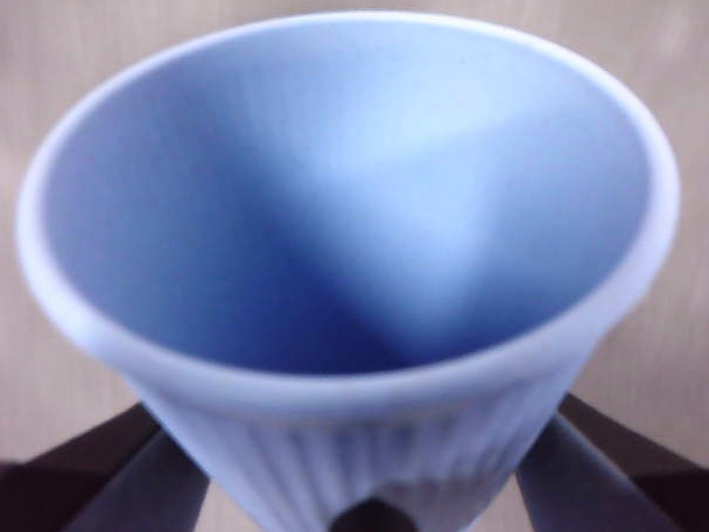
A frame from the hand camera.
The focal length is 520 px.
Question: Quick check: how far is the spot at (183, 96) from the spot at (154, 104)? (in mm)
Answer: 6

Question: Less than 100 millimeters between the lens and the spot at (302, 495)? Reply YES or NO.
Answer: YES

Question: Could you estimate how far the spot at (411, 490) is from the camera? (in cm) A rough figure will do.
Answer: 7

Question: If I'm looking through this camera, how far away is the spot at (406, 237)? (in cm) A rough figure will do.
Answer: 12

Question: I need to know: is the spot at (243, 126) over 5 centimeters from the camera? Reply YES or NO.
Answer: YES

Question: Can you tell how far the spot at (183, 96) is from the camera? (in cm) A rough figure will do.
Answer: 9

